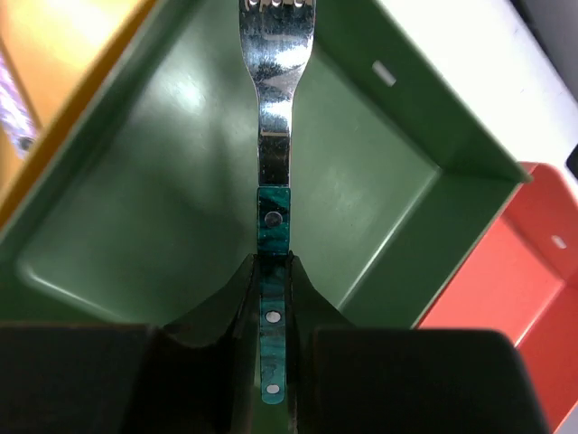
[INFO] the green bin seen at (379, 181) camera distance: 9 inches
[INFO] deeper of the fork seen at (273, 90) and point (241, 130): Point (241, 130)
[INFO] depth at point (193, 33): 7 inches
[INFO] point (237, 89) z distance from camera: 7 inches
